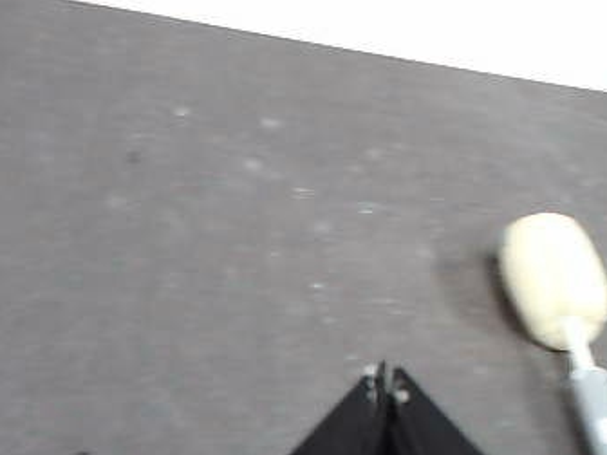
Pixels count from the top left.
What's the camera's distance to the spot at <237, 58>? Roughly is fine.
72 centimeters

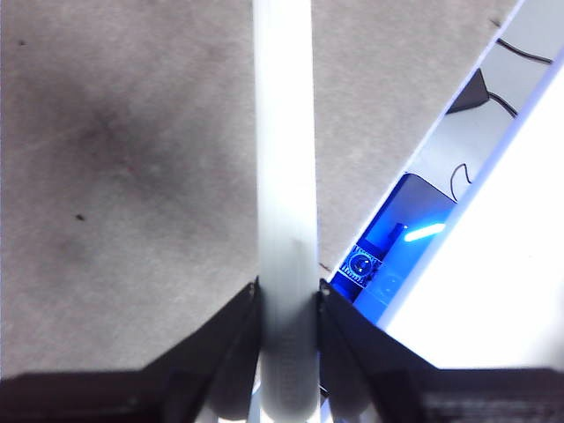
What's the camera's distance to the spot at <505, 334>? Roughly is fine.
29 centimeters

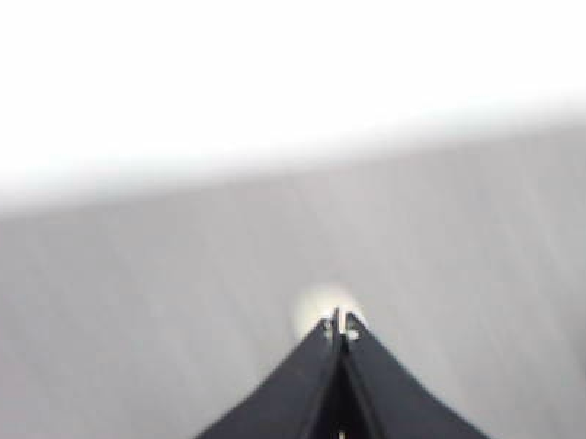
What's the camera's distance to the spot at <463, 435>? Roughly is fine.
8 centimeters

